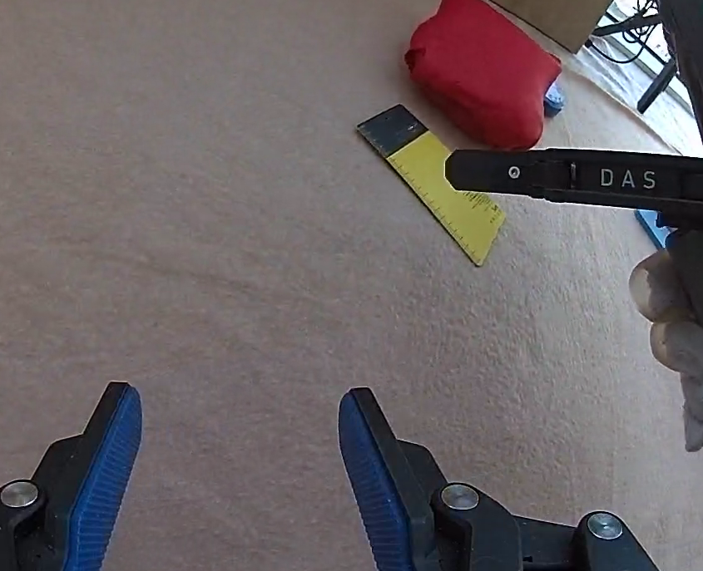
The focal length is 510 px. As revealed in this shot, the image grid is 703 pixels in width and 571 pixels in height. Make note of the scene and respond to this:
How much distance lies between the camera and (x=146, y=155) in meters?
0.196

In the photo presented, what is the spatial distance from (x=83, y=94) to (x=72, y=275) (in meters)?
0.091

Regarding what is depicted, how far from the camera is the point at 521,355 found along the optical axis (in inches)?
9.81

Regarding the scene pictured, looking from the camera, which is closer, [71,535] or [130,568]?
[71,535]

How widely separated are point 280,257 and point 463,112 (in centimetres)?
15.5

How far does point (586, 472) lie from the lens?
241 mm

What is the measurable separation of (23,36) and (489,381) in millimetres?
281

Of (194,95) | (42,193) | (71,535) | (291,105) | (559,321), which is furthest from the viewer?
(559,321)

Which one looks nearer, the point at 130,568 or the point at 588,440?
the point at 130,568

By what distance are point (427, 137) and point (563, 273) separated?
0.379 ft

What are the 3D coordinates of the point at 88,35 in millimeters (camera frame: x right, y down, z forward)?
(-126, -126, 208)

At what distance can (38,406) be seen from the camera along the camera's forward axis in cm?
14.0

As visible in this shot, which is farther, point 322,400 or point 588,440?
point 588,440

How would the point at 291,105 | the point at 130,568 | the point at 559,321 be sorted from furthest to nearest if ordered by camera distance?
the point at 559,321 > the point at 291,105 > the point at 130,568

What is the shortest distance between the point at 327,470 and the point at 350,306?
6.8 centimetres

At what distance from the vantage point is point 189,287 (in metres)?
0.182

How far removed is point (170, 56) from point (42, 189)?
0.102 m

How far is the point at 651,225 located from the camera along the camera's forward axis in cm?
37.9

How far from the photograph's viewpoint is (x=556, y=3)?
44.0 centimetres

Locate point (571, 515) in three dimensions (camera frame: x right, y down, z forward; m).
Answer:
(0.117, 0.115, 0.226)

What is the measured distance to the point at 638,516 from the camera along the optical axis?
0.251 meters

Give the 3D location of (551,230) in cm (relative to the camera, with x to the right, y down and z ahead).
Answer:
(12.8, -3.2, 30.6)

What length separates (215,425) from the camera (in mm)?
167
